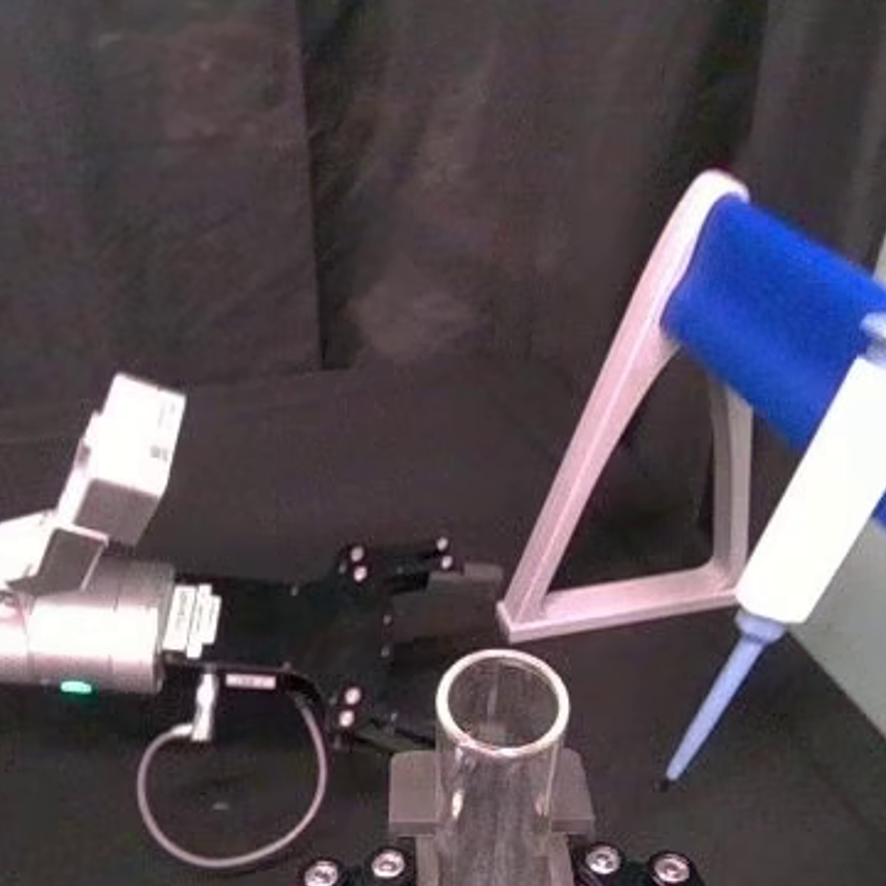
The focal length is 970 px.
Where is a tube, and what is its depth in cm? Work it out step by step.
Location: (498, 700)
Edge pixels: (441, 813), (547, 813)
Size in pixels = 547 - 441 = 106 px
Physical size ≈ 1.5 cm
Distance = focal length × physical size / size in pixels = 970 × 1.5 / 106 = 13.7 cm
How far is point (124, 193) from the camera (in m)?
0.716
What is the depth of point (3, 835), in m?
0.459
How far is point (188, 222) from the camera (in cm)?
73.9
